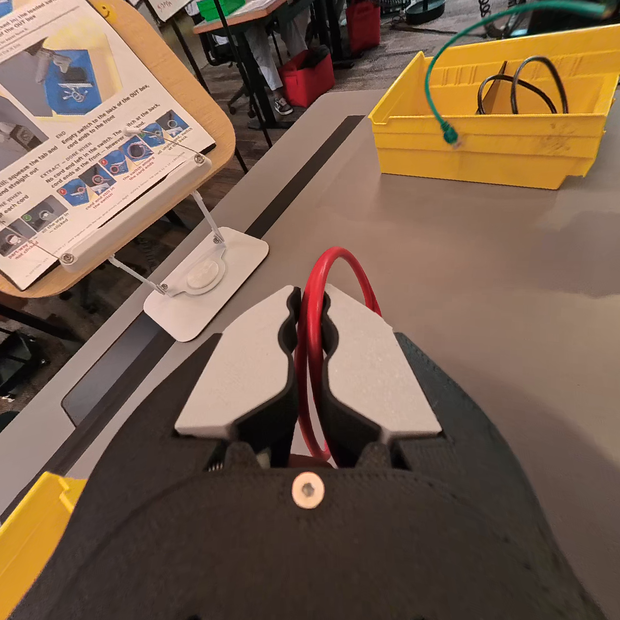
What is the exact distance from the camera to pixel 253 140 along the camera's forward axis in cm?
235.6

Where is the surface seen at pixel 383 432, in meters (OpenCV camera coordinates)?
(0.018, 0.029, 0.063)

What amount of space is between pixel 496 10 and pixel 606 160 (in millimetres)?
3323

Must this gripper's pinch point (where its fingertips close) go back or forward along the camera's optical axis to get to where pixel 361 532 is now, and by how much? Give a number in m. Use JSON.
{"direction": "back", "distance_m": 0.099}

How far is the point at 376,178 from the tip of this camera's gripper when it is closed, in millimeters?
436

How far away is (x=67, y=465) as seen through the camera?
363 mm

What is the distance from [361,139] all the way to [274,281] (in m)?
0.40

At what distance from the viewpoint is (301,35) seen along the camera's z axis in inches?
92.74

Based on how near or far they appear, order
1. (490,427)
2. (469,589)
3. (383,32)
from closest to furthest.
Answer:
(469,589), (490,427), (383,32)

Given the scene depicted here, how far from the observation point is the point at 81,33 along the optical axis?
30.4 centimetres

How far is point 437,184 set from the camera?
437mm

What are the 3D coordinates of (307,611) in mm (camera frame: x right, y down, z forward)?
(0, 42, 37)

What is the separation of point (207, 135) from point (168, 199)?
101mm

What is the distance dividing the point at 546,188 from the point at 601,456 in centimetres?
34.5

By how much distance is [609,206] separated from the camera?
332 mm

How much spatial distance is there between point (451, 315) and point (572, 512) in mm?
195

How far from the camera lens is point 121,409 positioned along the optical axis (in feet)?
1.27

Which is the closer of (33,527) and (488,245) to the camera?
(33,527)

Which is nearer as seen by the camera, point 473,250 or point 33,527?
point 33,527

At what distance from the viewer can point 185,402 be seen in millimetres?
69

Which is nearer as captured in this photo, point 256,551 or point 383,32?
point 256,551

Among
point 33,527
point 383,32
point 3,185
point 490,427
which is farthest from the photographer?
point 383,32

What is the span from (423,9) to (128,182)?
392.8cm

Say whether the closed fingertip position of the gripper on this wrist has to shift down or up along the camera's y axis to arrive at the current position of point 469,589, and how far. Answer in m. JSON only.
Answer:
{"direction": "down", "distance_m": 0.052}

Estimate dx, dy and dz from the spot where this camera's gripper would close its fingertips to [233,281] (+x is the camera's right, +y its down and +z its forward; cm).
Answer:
(-13.2, -3.9, 30.7)

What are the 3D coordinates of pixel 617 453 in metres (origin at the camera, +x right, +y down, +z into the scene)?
(0.260, 0.122, 0.220)

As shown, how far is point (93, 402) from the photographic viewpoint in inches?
16.02
